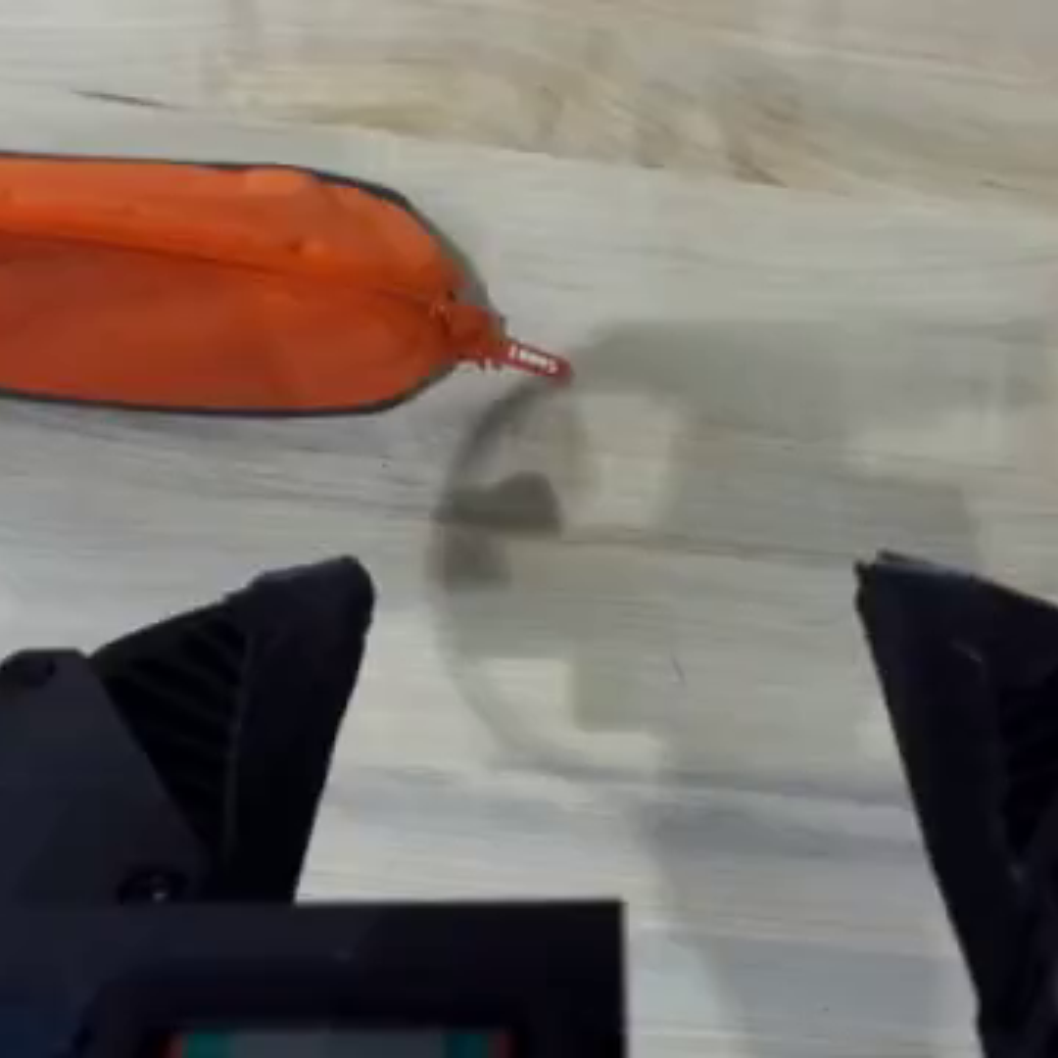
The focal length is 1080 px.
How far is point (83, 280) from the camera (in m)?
0.310
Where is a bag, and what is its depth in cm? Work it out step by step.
Pixel: (107, 280)
Edge pixels: (105, 403), (118, 160)
Size in pixels = sqrt((118 - 105)**2 + (403 - 160)**2) = 243 px
Physical size ~ 7.5 cm
Distance = focal length * physical size / size in pixels = 1080 * 7.5 / 243 = 33.3 cm
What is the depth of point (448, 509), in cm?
39.3
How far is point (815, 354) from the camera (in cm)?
39.4
